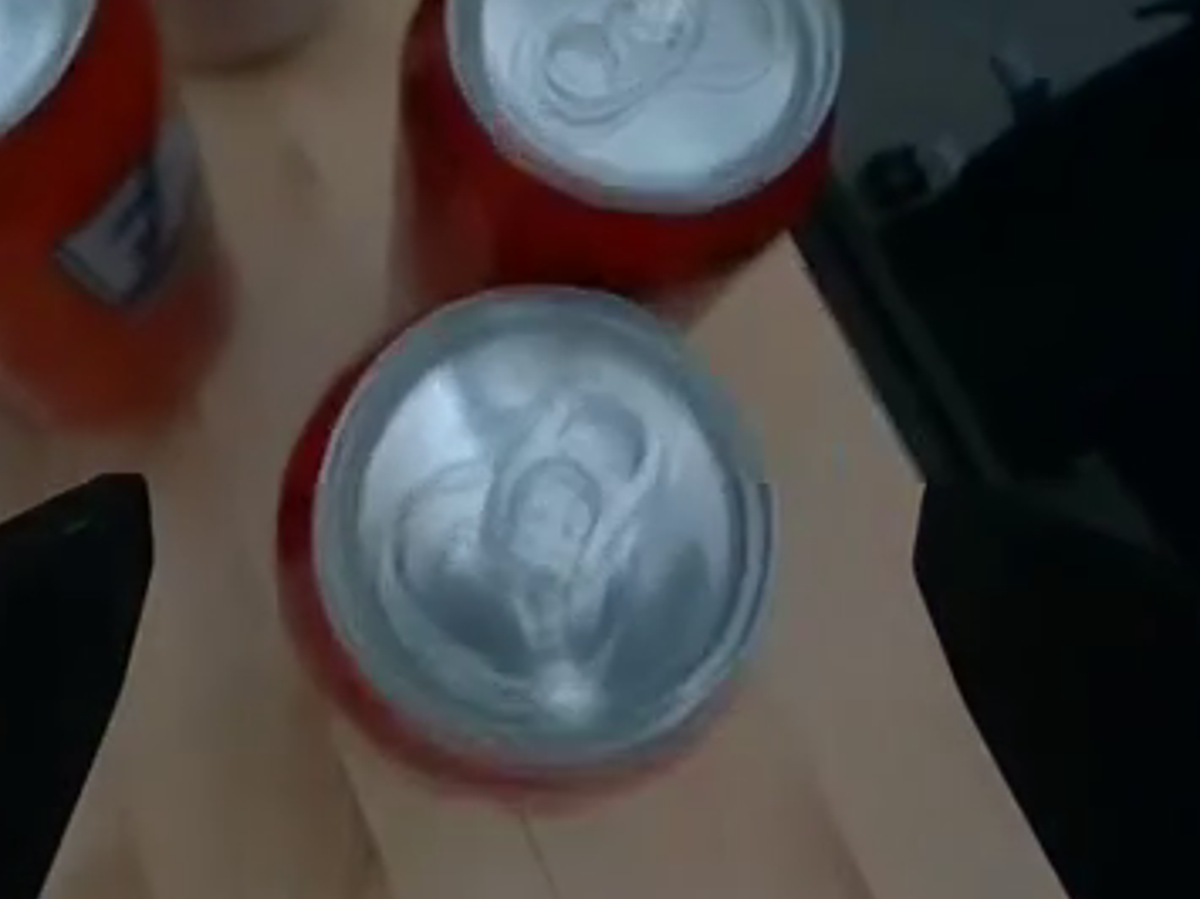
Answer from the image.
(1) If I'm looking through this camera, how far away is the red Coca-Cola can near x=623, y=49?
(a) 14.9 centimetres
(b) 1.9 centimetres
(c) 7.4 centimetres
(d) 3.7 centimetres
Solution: (a) 14.9 centimetres
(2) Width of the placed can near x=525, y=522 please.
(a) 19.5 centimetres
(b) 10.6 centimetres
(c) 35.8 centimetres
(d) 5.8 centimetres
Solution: (d) 5.8 centimetres
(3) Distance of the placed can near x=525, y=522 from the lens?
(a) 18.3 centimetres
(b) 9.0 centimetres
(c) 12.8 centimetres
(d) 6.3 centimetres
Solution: (c) 12.8 centimetres
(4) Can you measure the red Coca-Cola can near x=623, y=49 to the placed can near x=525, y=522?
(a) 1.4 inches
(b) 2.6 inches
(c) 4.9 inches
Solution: (b) 2.6 inches
